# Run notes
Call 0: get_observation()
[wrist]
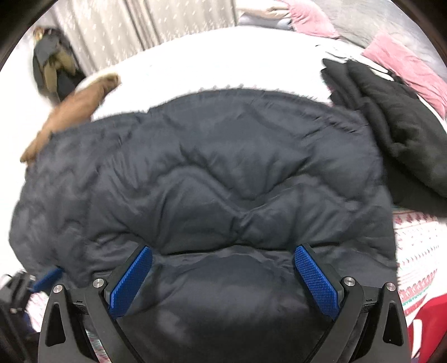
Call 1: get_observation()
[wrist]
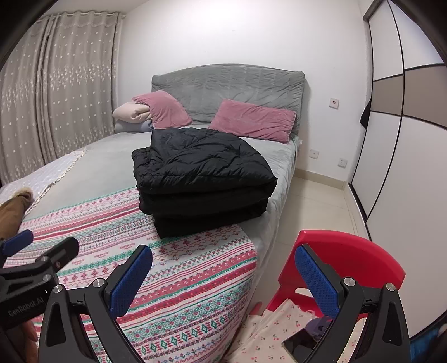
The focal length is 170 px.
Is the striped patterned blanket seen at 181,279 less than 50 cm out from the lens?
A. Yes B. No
A.

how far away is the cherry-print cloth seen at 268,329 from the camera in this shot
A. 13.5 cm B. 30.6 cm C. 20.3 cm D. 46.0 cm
B.

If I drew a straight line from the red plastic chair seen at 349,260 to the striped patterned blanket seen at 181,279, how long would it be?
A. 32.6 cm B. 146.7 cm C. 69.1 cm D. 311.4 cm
A.

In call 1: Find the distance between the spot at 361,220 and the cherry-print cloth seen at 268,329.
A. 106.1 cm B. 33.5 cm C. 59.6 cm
A.

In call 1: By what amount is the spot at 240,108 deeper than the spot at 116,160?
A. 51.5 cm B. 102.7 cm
A.

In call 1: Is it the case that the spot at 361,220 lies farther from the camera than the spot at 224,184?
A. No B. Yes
B.

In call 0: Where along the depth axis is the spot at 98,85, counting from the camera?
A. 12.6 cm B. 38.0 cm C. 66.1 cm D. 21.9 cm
B.

